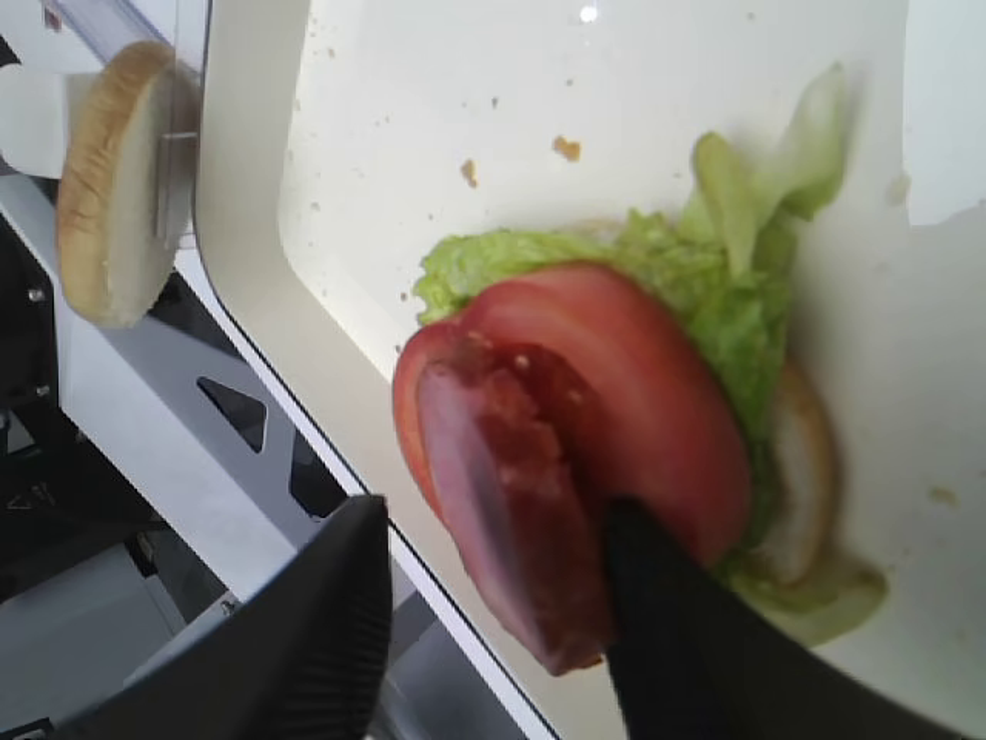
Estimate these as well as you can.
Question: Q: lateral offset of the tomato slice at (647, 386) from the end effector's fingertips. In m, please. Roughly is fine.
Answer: Best guess: 0.02 m right.

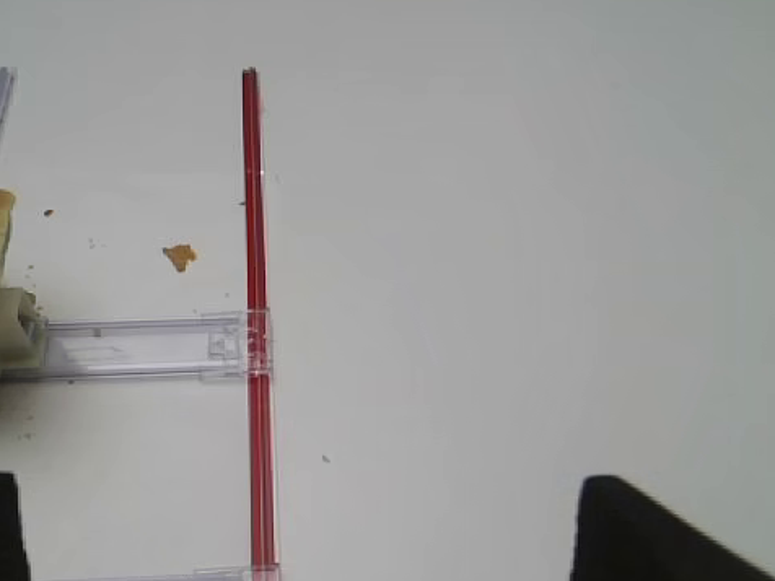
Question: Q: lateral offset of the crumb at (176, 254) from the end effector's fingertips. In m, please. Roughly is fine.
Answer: Best guess: 0.07 m left.

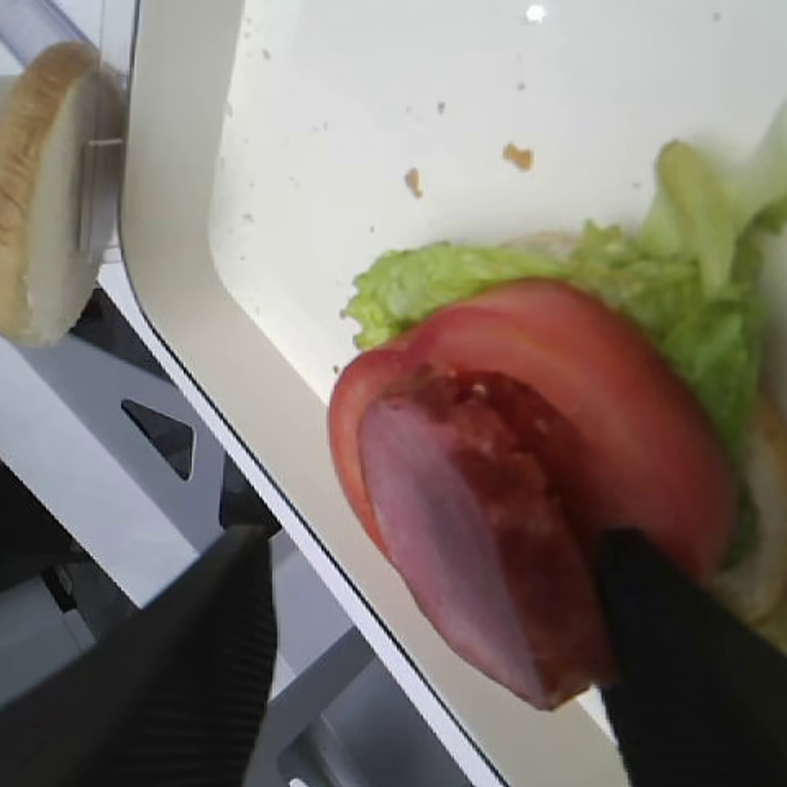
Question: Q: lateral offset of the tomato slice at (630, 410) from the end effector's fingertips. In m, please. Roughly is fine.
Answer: Best guess: 0.03 m right.

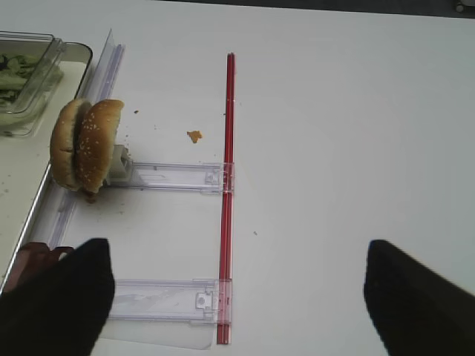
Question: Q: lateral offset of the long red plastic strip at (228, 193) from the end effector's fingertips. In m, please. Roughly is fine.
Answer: Best guess: 0.01 m left.

